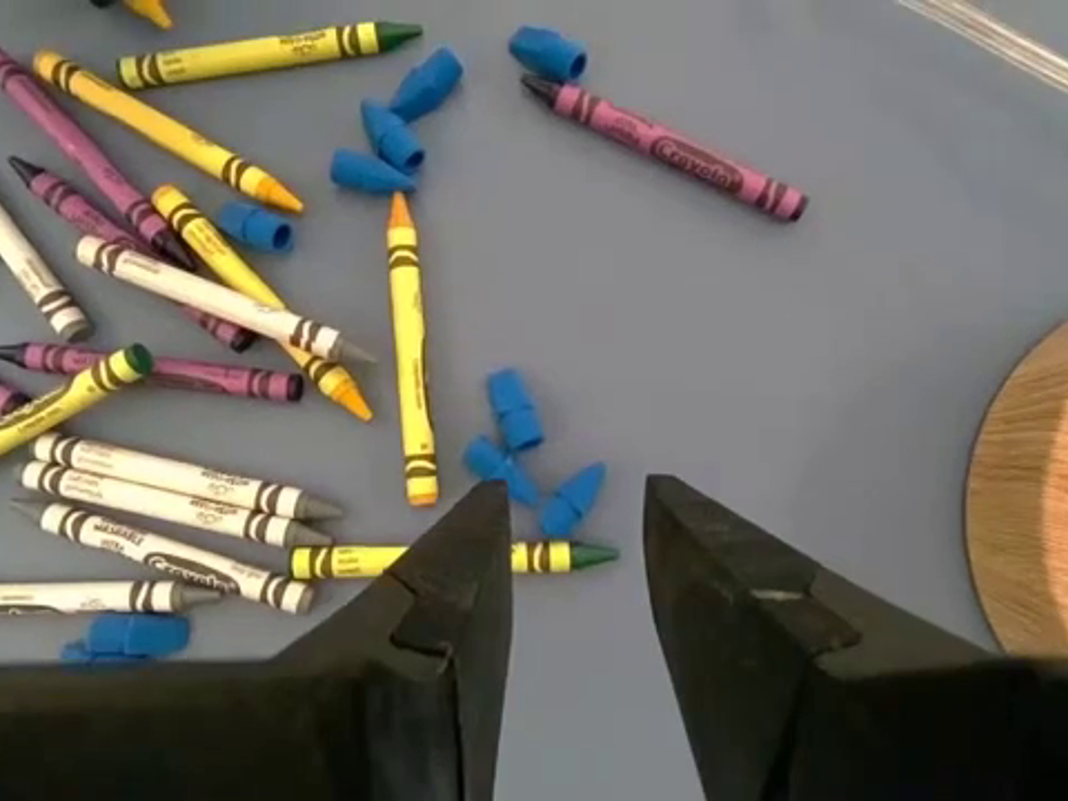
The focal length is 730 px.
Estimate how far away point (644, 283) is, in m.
0.21
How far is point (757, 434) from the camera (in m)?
0.21
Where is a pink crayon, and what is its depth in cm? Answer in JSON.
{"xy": [575, 103], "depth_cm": 21.1}
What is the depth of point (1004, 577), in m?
0.19
